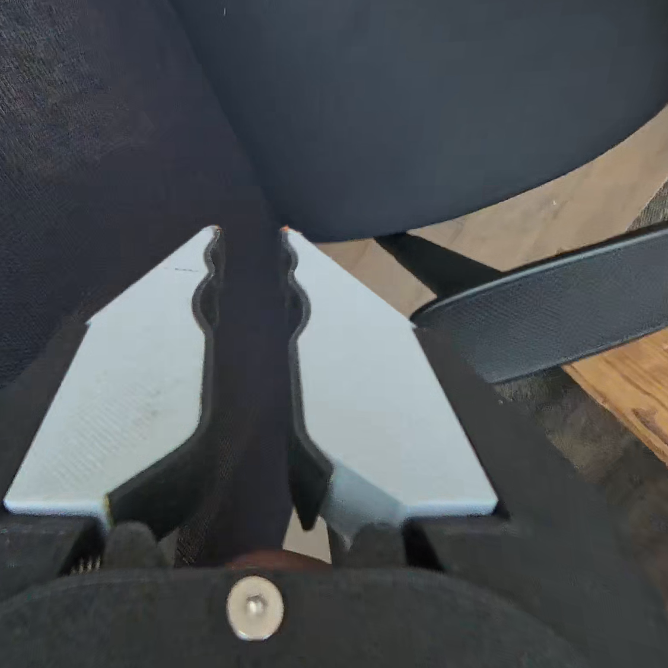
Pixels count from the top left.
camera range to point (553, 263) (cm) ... 36
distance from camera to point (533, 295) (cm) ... 37
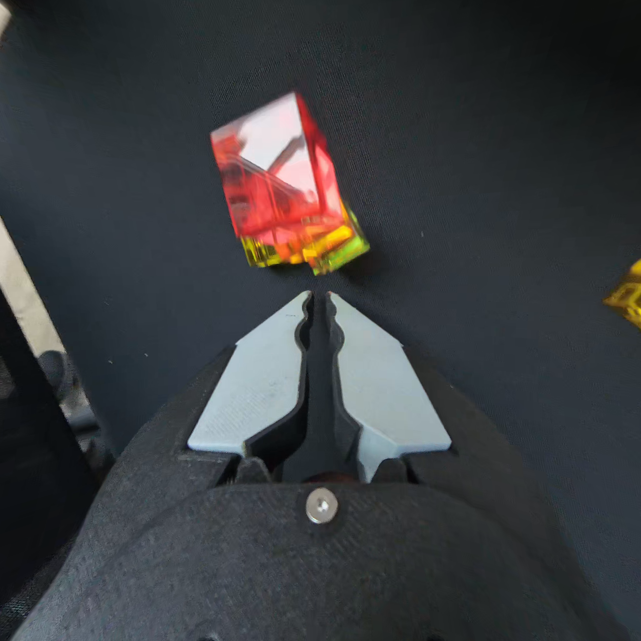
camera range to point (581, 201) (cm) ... 13
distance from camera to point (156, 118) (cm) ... 16
